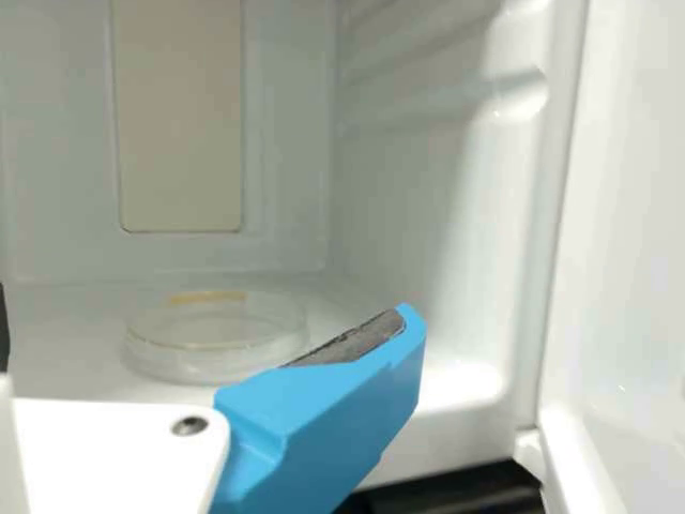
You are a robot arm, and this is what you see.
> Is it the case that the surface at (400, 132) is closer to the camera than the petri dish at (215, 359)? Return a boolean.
false
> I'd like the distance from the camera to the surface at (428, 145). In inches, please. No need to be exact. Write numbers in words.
eleven inches
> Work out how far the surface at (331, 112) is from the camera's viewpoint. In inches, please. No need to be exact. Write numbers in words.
seventeen inches
